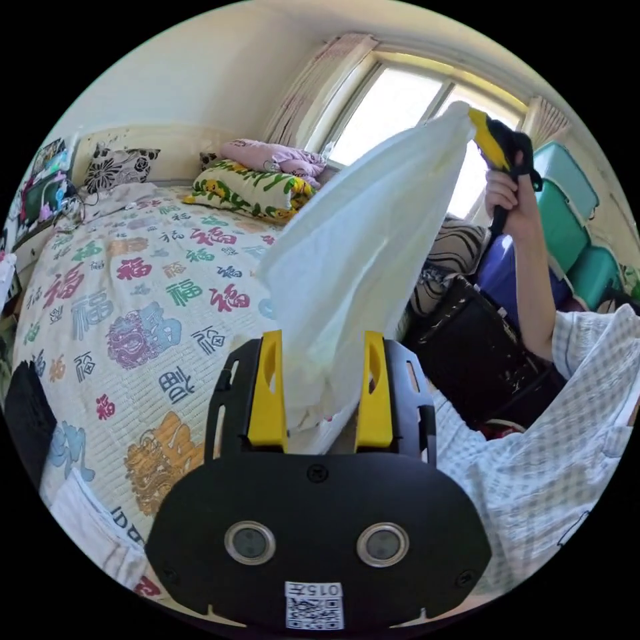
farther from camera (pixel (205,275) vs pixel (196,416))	Pixel (205,275).
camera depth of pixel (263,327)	48 centimeters.
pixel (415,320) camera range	104 centimeters.
